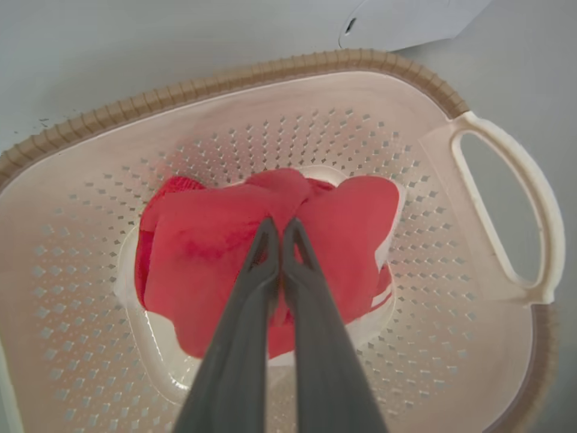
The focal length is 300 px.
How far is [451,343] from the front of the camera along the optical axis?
0.227m

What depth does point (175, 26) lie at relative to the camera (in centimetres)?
19.1

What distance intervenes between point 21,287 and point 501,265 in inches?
11.50

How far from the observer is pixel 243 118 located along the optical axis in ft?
0.656

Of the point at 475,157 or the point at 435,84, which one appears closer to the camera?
the point at 435,84

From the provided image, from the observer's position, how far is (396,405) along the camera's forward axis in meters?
0.205

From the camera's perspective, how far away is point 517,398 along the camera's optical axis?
16.4 cm

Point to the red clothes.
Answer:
(193,258)

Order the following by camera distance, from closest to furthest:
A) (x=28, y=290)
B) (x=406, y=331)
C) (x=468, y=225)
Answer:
(x=28, y=290) < (x=468, y=225) < (x=406, y=331)

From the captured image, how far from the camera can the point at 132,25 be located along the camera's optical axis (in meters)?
0.180

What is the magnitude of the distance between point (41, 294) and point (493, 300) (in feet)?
0.958

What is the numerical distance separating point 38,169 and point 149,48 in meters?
0.110

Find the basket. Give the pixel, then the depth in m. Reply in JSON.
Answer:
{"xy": [145, 99], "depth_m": 0.161}

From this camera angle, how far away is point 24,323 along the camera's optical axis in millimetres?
161

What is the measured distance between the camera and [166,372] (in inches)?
10.55

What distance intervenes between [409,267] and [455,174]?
114 mm

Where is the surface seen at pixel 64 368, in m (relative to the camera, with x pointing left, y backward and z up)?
(0.137, -0.178, -0.093)

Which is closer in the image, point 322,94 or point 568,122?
point 322,94

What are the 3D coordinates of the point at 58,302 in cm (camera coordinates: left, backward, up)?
(14.8, -18.8, -5.6)
